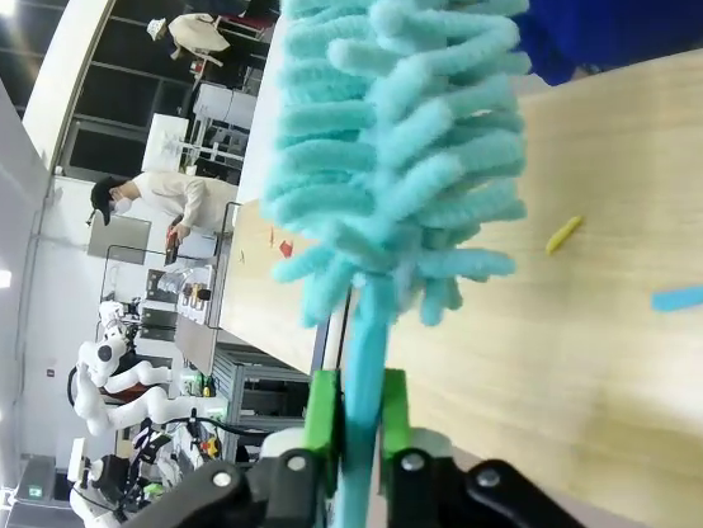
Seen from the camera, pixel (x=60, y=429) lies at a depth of 201.2 inches.
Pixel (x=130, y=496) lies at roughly 25.1 inches from the camera.
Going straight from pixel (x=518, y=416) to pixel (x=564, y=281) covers 2.7 inches.
